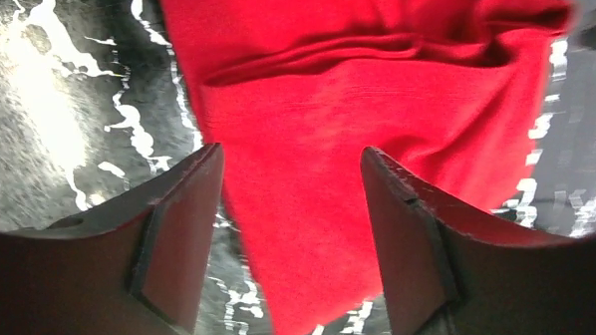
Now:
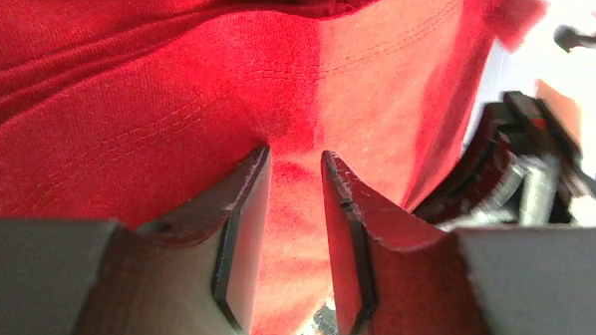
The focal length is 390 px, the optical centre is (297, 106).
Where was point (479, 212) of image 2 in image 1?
[521, 182]
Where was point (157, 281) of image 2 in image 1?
on the gripper
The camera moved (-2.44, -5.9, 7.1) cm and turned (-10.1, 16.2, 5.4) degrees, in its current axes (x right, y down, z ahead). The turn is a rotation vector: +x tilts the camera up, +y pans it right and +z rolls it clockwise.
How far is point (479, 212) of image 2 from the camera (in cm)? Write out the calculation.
Same point in image 1: (521, 182)
Lens distortion: small
Without the rotation = (521, 182) rotated by (10.1, -16.2, -5.4) degrees = (392, 94)
Disparity in y = 94 - 212 = -118 px
Pixels from centre = 94 - 106 = -12 px
Depth = (focal length · move down - pixels from centre · move ahead) / disparity = (390 · (-5.9) - (-12) · 7.1) / (-118) = (-2301 - (-85.2)) / (-118) = -2215.8 / (-118) = 18.8 cm
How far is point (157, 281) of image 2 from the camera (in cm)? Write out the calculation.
Same point in image 1: it moves with the camera, so can't triangulate
Depth ≈ 4.4 cm
